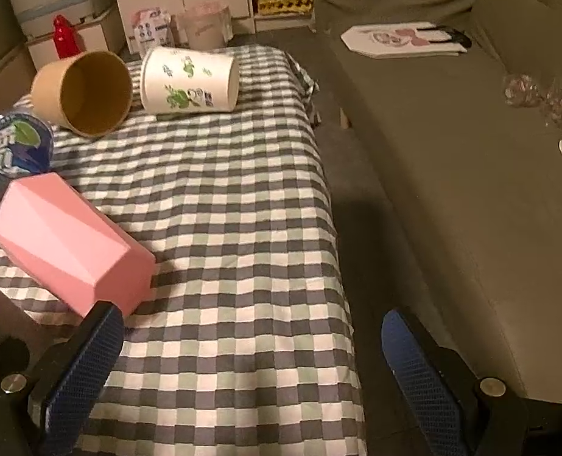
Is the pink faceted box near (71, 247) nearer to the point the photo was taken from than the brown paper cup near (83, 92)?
yes
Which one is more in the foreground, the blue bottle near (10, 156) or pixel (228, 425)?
pixel (228, 425)
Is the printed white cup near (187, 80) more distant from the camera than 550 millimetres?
no
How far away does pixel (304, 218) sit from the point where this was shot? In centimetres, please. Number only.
24.8
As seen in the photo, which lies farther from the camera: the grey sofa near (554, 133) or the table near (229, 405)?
grey sofa
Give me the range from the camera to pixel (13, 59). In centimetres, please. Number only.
143.9
